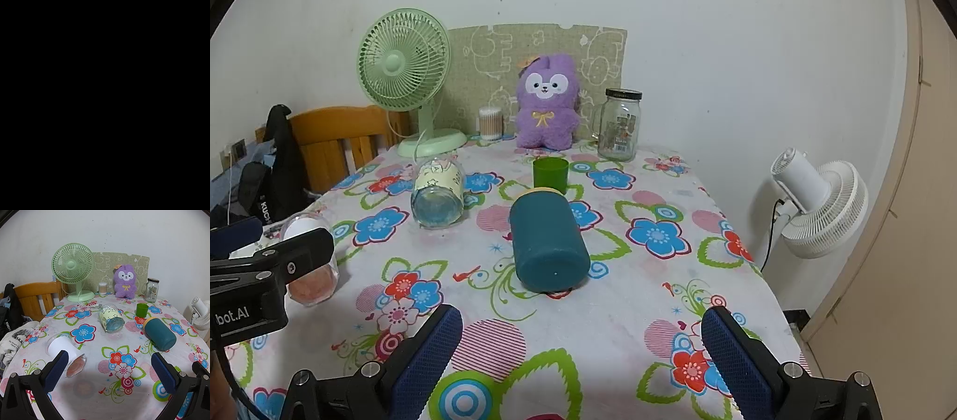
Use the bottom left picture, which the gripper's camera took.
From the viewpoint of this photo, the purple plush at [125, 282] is 56cm away.
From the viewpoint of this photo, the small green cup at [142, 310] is 39cm away.
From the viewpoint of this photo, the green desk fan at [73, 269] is 43cm away.
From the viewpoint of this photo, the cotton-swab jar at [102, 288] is 64cm away.
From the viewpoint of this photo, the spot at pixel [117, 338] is 30cm away.
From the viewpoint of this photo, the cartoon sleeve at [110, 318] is 29cm away.
